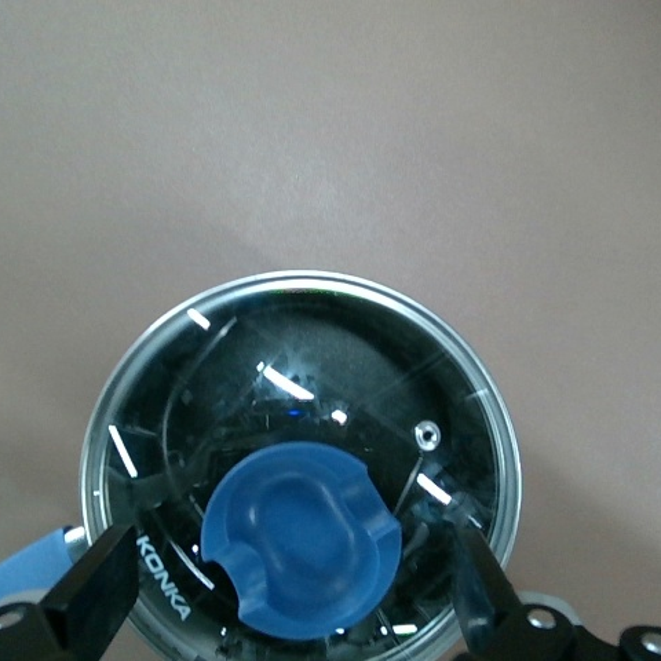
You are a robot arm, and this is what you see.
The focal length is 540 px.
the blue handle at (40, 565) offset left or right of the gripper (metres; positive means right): -0.11
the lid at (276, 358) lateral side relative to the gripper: left
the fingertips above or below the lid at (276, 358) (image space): below
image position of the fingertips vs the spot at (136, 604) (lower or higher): higher
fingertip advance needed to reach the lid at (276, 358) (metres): 0.09
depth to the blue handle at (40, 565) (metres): 0.21
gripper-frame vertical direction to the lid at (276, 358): up
